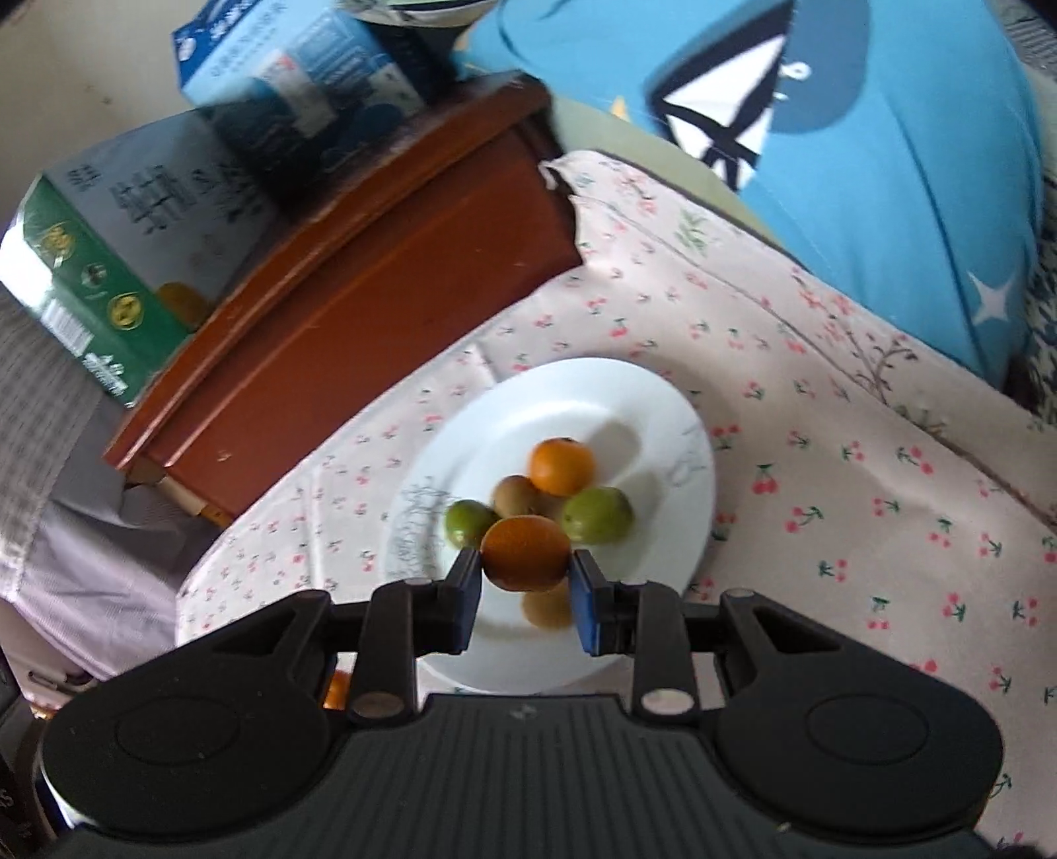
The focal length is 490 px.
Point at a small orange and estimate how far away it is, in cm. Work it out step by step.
Position in the image: (559, 463)
Edges: (528, 467), (594, 467)
Span in pixels = 594 − 528 = 66 px
Actual span ≈ 3.4 cm
Depth = focal length × actual span ÷ span in pixels = 490 × 3.4 ÷ 66 = 25.2 cm
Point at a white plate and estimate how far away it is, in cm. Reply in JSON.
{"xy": [647, 439], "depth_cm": 25.6}
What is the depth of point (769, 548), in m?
0.20
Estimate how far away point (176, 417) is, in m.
0.35
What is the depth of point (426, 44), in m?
0.40
